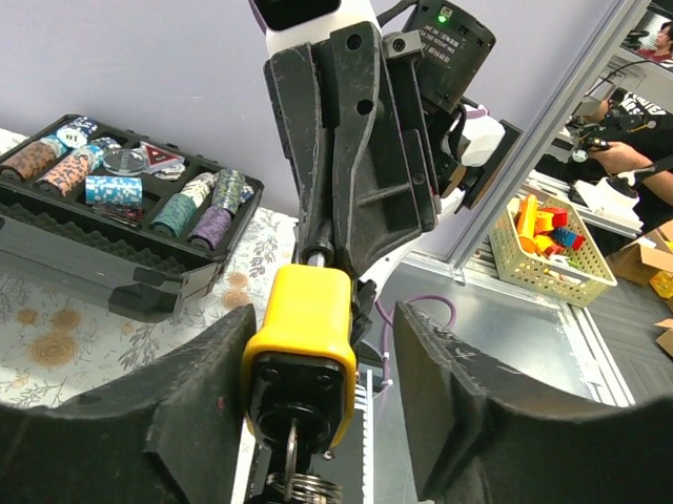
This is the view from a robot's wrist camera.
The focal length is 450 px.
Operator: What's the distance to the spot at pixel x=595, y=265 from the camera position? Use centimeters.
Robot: 91
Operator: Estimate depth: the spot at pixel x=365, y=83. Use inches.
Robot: 8
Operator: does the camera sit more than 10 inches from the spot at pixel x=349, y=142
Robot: nope
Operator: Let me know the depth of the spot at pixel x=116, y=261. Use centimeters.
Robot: 37
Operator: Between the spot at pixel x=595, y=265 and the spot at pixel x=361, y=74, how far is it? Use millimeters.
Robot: 882
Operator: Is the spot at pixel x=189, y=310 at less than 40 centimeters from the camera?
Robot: nope
